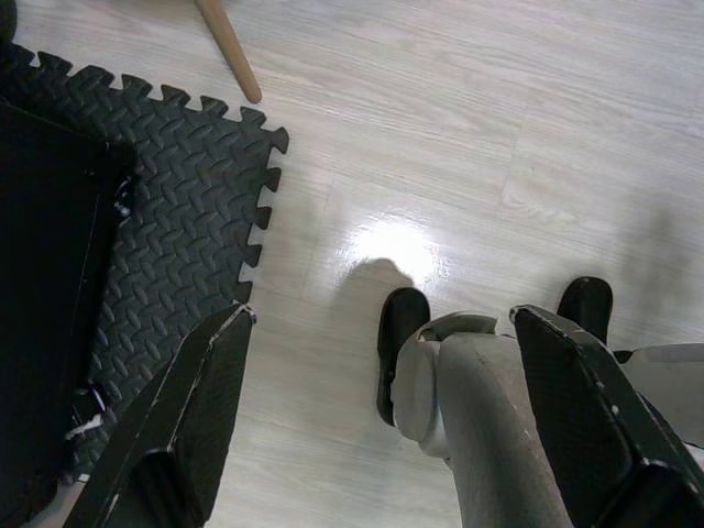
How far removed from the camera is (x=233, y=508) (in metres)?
0.658

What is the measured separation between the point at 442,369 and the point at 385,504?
18.60 inches

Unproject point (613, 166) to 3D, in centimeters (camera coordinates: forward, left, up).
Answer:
(63.7, -36.5, 13.8)

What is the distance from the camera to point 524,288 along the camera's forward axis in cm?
64.6

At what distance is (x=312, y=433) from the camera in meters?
0.658

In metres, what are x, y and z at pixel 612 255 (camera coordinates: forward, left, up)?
(0.644, -0.366, 0.011)

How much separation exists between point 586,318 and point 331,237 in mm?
372

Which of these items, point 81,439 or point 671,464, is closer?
point 671,464

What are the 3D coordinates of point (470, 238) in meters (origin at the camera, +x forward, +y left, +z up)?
(0.642, -0.162, 0.036)

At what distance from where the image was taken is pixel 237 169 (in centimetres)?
62.7

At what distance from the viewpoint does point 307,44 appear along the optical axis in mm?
624

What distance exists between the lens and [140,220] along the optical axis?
630mm

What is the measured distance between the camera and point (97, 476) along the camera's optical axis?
6.5 centimetres

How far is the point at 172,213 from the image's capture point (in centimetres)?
62.9

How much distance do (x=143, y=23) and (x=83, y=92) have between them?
13.0 cm

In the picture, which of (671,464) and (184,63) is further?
(184,63)

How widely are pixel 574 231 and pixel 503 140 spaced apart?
6.52 inches

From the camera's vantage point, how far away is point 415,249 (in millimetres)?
642

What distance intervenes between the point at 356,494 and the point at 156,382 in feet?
2.190

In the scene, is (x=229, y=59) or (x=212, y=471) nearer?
(x=212, y=471)

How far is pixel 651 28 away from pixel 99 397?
94.7 centimetres
